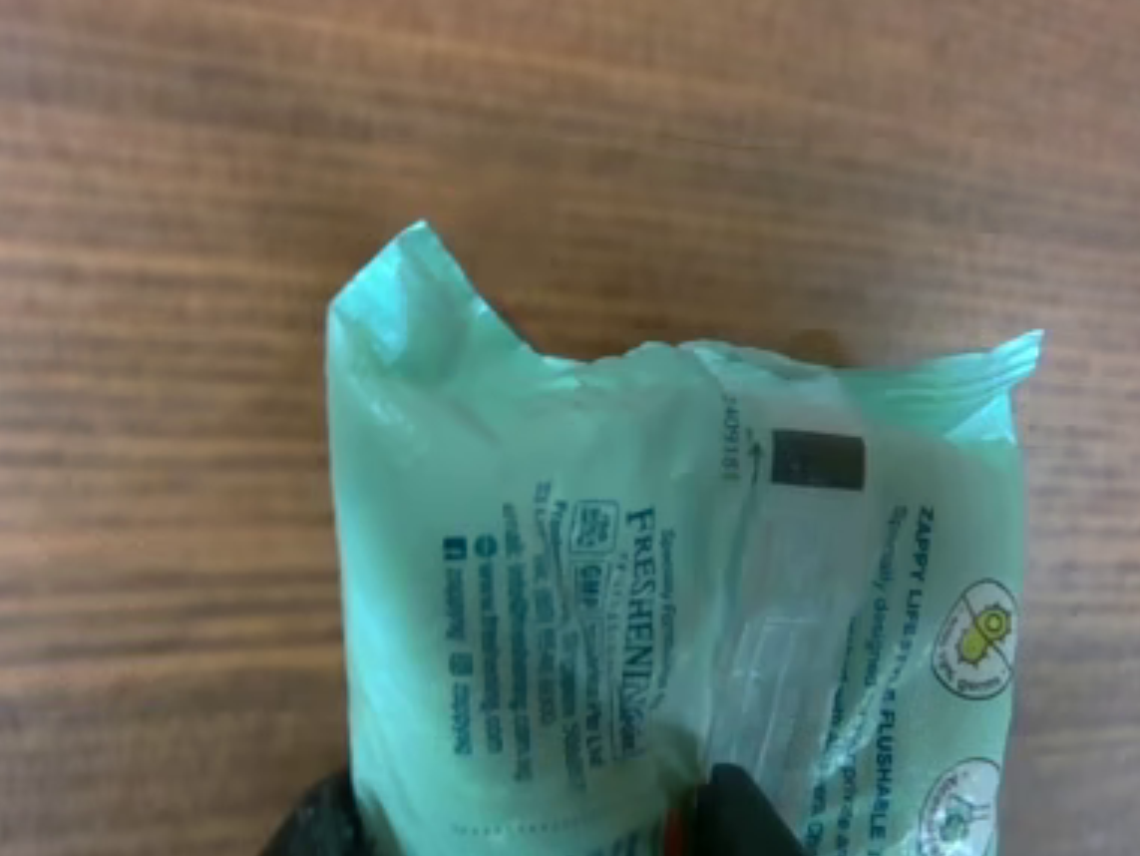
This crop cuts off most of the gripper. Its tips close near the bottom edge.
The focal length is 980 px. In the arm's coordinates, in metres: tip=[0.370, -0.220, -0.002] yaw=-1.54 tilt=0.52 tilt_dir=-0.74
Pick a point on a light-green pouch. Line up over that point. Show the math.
Light-green pouch: pixel (680, 540)
Where the gripper would land: (543, 831)
Offset right in the picture ≈ 0.008 m
Offset up in the picture ≈ 0.030 m
Picture right, in the arm's axes = (cos(yaw), sin(yaw)) = (cos(-1.54), sin(-1.54)) = (0.031, -1.000)
Picture up, in the arm's axes = (-sin(yaw), cos(yaw)) = (1.000, 0.031)
Move = offset right × picture right + offset up × picture up = 0.008 × (0.031, -1.000) + 0.030 × (1.000, 0.031) = (0.030, -0.007) m
New position = tip + move = (0.370, -0.220) + (0.030, -0.007) = (0.400, -0.227) m
Distance to move = √(0.030² + (-0.007)²) = 0.031 m
Lined up before moving (within 0.02 m)? 0.031 ≥ 0.02, so no
